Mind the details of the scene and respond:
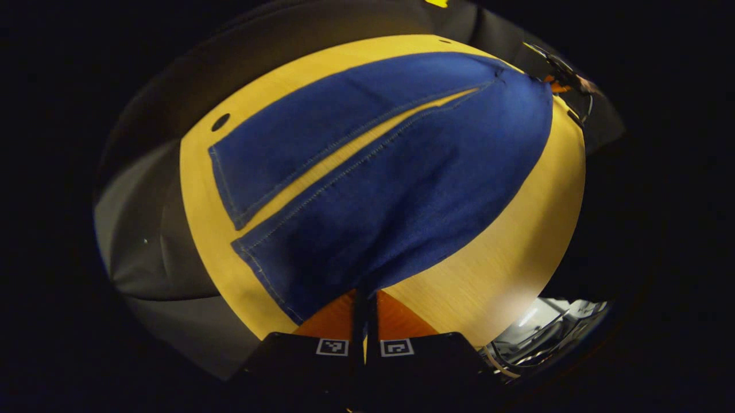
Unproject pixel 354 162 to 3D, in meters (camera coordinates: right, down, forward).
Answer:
(-0.012, -0.053, 0.177)

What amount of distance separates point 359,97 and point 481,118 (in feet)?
0.554

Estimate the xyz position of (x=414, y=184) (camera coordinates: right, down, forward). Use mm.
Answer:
(44, -27, 166)

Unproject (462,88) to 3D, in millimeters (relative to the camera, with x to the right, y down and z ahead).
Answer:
(153, -221, 204)

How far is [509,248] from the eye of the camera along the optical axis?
147 millimetres

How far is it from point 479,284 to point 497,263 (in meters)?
0.030

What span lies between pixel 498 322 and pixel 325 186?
25.5 cm

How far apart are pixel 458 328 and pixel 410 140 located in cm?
23.1

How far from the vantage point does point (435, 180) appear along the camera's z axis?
0.536 feet

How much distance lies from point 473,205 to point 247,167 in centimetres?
25.5

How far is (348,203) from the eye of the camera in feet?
0.548

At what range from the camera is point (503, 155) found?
0.171m

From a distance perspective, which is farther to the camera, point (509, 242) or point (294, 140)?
point (294, 140)

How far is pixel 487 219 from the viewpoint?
6.11 inches

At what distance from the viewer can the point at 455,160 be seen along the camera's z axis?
0.169 m

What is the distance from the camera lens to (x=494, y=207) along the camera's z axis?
0.515ft

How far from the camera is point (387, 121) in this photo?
0.187m

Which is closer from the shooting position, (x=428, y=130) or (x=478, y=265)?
(x=478, y=265)

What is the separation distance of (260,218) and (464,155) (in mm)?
229

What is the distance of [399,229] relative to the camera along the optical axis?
0.507 ft
